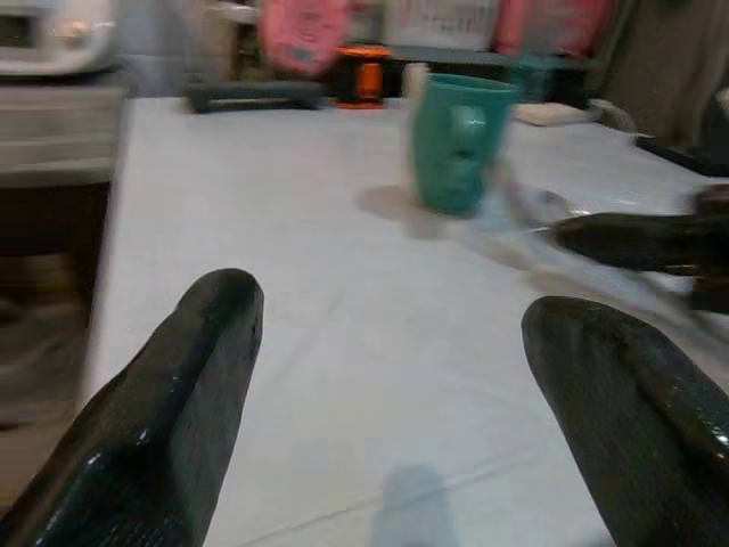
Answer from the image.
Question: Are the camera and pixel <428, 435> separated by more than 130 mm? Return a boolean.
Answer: true

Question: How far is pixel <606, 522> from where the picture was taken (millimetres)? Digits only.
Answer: 74

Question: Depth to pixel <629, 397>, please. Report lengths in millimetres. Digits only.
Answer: 69

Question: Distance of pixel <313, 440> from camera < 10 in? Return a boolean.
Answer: true

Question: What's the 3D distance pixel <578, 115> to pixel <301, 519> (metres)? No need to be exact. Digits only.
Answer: 0.81

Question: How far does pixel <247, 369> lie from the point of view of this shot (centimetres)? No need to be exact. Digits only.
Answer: 9

